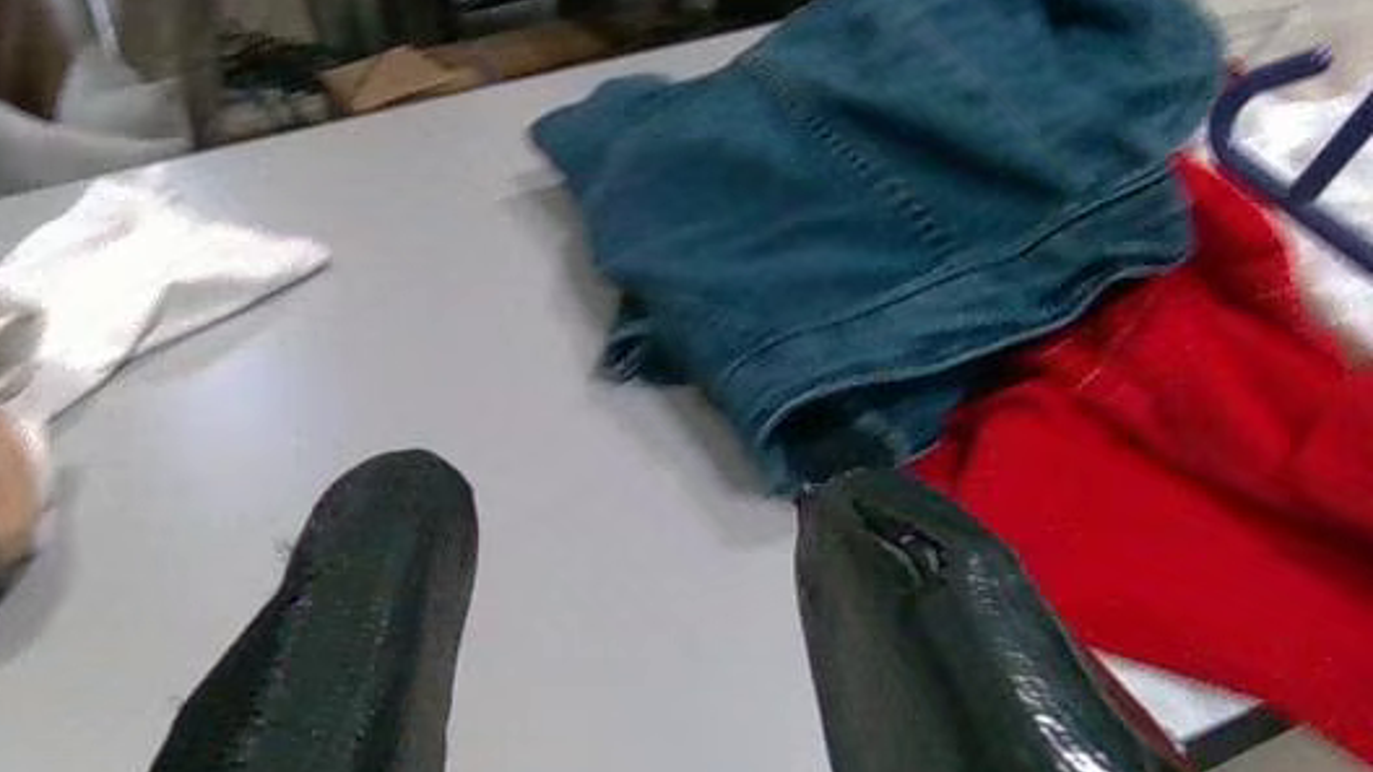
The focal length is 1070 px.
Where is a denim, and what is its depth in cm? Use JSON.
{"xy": [924, 170], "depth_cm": 38.0}
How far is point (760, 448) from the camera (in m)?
0.335
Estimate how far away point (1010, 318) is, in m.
0.340
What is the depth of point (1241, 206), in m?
0.368
